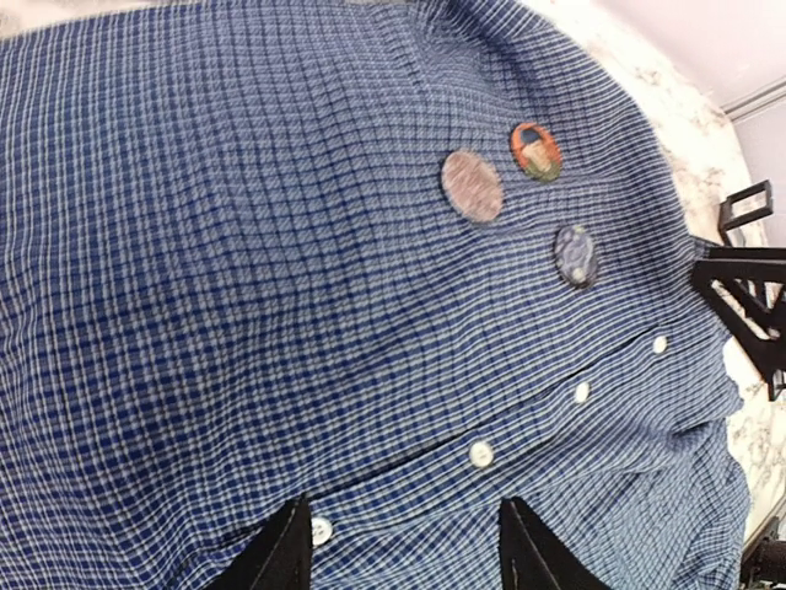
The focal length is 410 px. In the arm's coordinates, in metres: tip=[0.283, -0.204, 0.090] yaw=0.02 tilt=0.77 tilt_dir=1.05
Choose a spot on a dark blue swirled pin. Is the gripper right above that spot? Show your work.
Dark blue swirled pin: pixel (574, 245)
Spot straight below the gripper: (320, 465)
Offset right in the picture ≈ 0.164 m
Offset up in the picture ≈ 0.121 m
Picture right, in the arm's axes = (cos(yaw), sin(yaw)) = (cos(0.02), sin(0.02)) = (1.000, 0.020)
Picture up, in the arm's axes = (-sin(yaw), cos(yaw)) = (-0.020, 1.000)
Move = offset right * picture right + offset up * picture up = 0.164 * (1.000, 0.020) + 0.121 * (-0.020, 1.000) = (0.162, 0.124) m
Target = tip + move = (0.283, -0.204) + (0.162, 0.124) = (0.445, -0.080) m
Distance to move = sqrt(0.162^2 + 0.124^2) = 0.204 m
Lined up (within 0.02 m)? 0.204 >= 0.02, so no
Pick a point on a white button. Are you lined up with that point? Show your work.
White button: pixel (482, 454)
Spot straight below the gripper: (320, 465)
Offset right in the picture ≈ 0.081 m
Offset up in the picture ≈ -0.002 m
Picture right, in the arm's axes = (cos(yaw), sin(yaw)) = (cos(0.02), sin(0.02)) = (1.000, 0.020)
Picture up, in the arm's axes = (-sin(yaw), cos(yaw)) = (-0.020, 1.000)
Move = offset right * picture right + offset up * picture up = 0.081 * (1.000, 0.020) + (-0.002) * (-0.020, 1.000) = (0.081, 0.000) m
Target = tip + move = (0.283, -0.204) + (0.081, 0.000) = (0.364, -0.204) m
Distance to move = sqrt(0.081^2 + 0.000^2) = 0.081 m
Lined up (within 0.02 m)? 0.081 >= 0.02, so no
